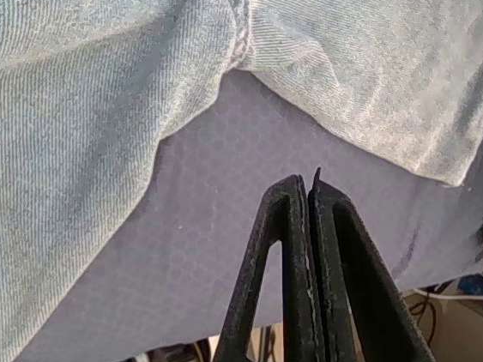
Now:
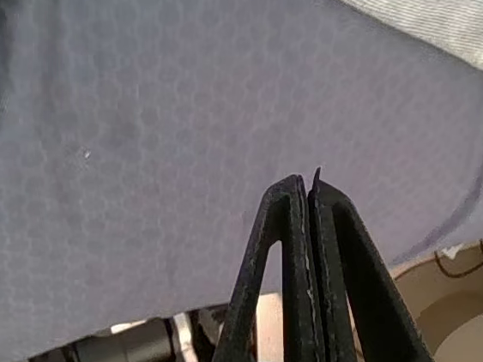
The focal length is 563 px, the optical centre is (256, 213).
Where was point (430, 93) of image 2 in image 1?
[382, 188]
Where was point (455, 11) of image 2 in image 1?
[400, 140]
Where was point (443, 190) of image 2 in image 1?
[388, 252]
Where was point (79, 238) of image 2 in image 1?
[163, 279]
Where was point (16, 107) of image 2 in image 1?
[152, 197]
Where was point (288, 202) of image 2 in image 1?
on the gripper
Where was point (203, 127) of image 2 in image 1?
[247, 209]
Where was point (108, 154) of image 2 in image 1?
[192, 225]
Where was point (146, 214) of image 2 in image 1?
[205, 264]
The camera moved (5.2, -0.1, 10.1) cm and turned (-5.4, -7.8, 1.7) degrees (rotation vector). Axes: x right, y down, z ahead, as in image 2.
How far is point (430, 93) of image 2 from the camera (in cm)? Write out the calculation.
Match in image 1: (382, 188)
Lens distortion: small
Corrected for the turn = (382, 188) rotated by (5.4, 7.8, -1.7) degrees = (466, 127)
Disparity in x = 466 − 430 = 36 px
Pixels from centre = 466 − 256 = 210 px
Depth = (focal length × move right − pixels from centre × move ahead) / disparity = (563 × 5.2 − 210 × 10.1) / 36 = (2927.6 − 2121) / 36 = 806.6 / 36 = 22.4 cm
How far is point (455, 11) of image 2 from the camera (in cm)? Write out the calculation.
Match in image 1: (400, 140)
Lens distortion: small
Corrected for the turn = (400, 140) rotated by (5.4, 7.8, -1.7) degrees = (485, 75)
Disparity in y = 75 − 11 = 64 px
Pixels from centre = 75 − 213 = -138 px
Depth = (focal length × move down − pixels from centre × move ahead) / disparity = (563 × (-0.1) − (-138) × 10.1) / 64 = (-56.3 − (-1393.8)) / 64 = 1337.5 / 64 = 20.9 cm
